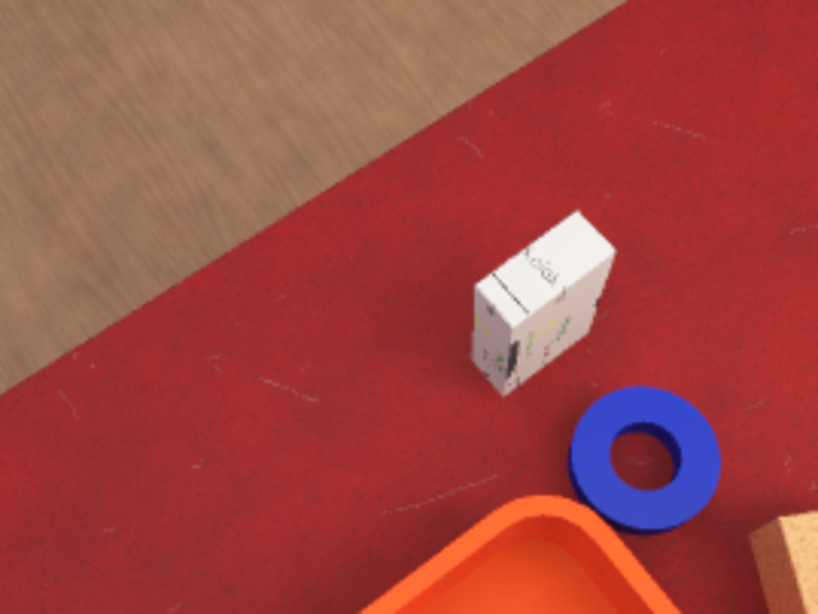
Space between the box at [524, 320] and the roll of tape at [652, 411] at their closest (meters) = 0.03
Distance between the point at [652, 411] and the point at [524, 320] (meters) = 0.10
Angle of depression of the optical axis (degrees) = 67
